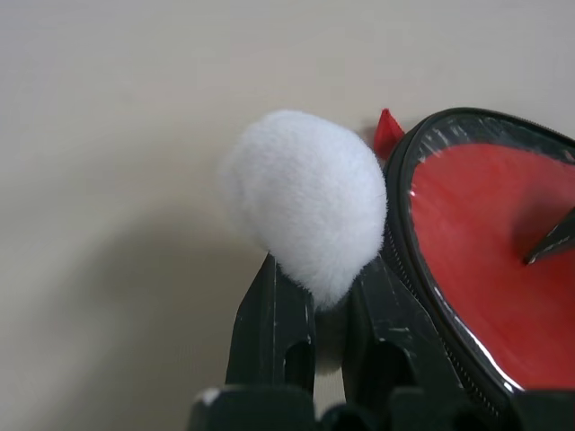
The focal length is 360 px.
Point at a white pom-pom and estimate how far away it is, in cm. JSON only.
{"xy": [304, 184], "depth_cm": 6.8}
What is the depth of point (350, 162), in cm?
7.1
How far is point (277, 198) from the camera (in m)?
0.070
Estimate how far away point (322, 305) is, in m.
0.066
